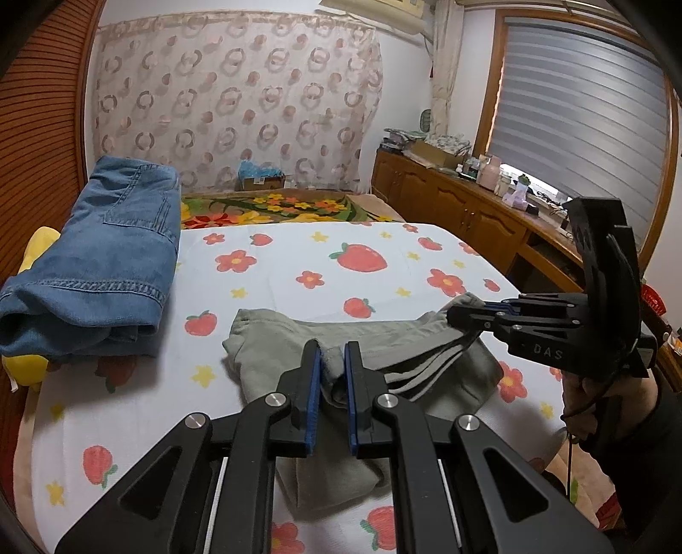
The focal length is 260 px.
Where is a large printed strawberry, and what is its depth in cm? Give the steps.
Location: (361, 258)
Edge pixels: (334, 252), (386, 263)
Span in the image = √((386 − 334)² + (263 − 252)²) = 53 px
Actual span ≈ 7.8 cm
Depth = focal length × actual span / span in the image = 260 × 7.8 / 53 = 38.3 cm
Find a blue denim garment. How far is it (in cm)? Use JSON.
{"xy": [119, 260], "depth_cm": 16.2}
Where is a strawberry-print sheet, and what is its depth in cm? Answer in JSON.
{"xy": [344, 274], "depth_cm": 34.1}
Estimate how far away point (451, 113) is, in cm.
166.6
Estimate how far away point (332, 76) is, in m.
1.54
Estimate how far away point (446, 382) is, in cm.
20.0
